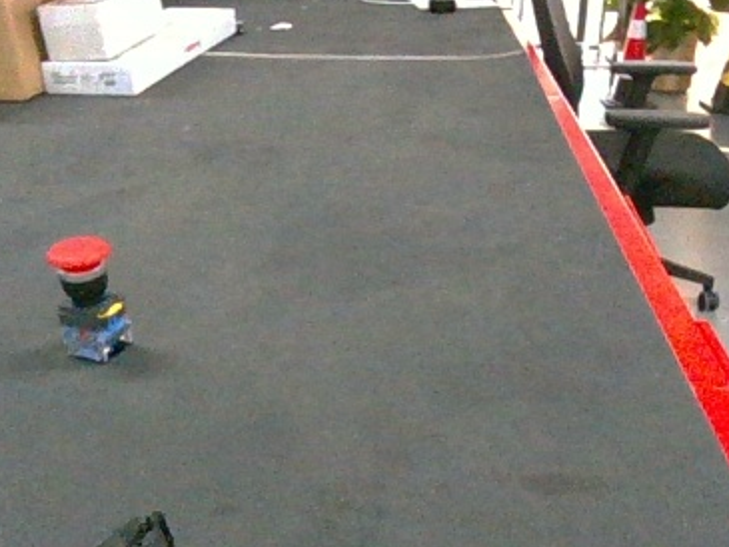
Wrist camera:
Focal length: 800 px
[request] Depth to the red edge strip at (700,362), please.
[reply] About 55.1 cm.
[request] Compute the depth of the point at (80,172) in camera coordinates.
[reply] About 94.1 cm.
[request] what is distance between the point at (442,372) and the red edge strip at (700,362)
[reply] About 18.4 cm.
[request] Compute the depth of the point at (206,342) in camera coordinates.
[reply] About 58.5 cm.
